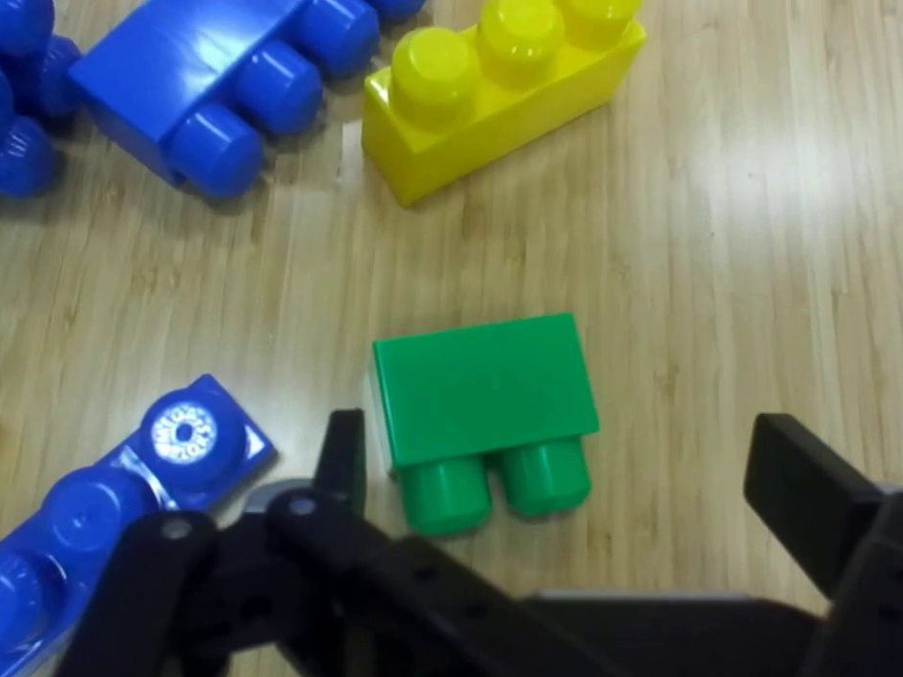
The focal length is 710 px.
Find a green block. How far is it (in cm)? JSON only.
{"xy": [483, 384], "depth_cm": 20.8}
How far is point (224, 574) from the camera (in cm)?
10.8
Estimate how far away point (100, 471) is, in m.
0.195
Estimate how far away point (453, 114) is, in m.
0.221
